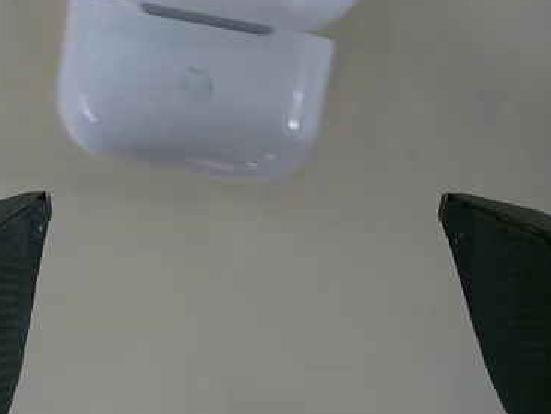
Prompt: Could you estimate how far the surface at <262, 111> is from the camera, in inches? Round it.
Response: 4 in

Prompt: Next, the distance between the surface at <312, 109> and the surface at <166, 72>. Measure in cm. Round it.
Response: 3 cm

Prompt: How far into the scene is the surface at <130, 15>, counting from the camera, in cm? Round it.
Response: 10 cm

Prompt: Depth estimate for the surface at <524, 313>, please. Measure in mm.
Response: 83 mm

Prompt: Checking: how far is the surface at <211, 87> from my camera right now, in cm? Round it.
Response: 11 cm

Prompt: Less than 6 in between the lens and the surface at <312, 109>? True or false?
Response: true

